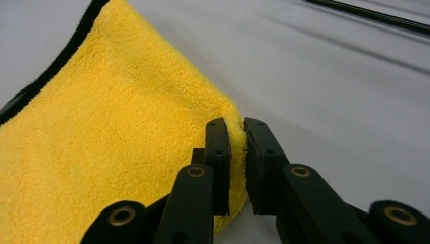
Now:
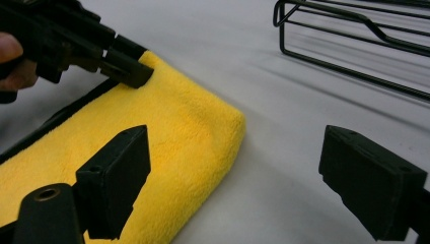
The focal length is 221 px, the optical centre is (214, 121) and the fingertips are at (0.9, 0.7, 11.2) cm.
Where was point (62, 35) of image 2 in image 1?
out of view
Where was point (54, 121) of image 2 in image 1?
[10, 109]
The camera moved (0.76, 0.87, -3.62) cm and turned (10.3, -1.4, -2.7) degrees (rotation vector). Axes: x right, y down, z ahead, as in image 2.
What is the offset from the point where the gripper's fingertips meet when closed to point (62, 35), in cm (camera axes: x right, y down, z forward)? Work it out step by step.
In image 1: out of view, so can't triangulate
Depth ≈ 15.9 cm
Right of the camera ≈ -11.1 cm
Down from the camera ≈ -6.3 cm
Offset = (right, down, depth) − fingertips = (-11.1, -6.3, 15.9) − (0.9, 0.7, 11.2) = (-12.0, -7.0, 4.7) cm
Between the fingers? no
